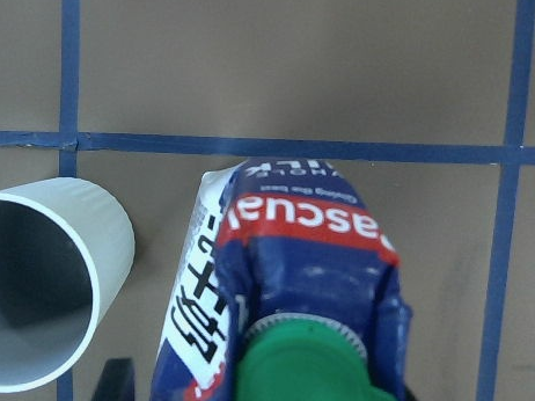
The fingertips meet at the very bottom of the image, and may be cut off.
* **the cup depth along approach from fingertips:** 0.14 m
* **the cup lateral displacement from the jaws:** Left 0.12 m
